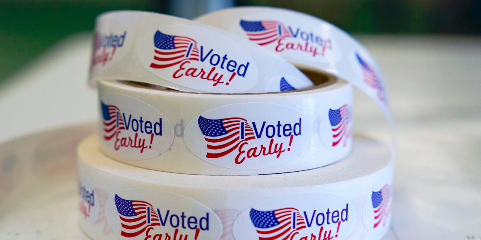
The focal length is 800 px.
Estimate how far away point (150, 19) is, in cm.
32.9
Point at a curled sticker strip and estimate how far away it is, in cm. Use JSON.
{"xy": [184, 57], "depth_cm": 31.8}
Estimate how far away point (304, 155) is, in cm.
32.2
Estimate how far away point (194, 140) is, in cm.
31.3
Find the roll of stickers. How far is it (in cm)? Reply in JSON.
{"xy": [225, 128], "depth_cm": 30.9}
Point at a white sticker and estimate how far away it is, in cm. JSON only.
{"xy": [248, 135], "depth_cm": 31.1}
